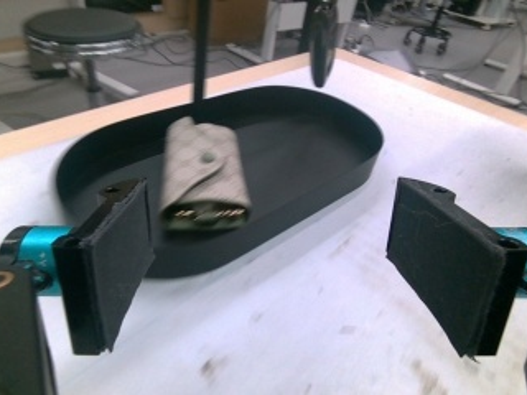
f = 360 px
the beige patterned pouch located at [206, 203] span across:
2.3 in
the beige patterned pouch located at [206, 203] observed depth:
9.3 in
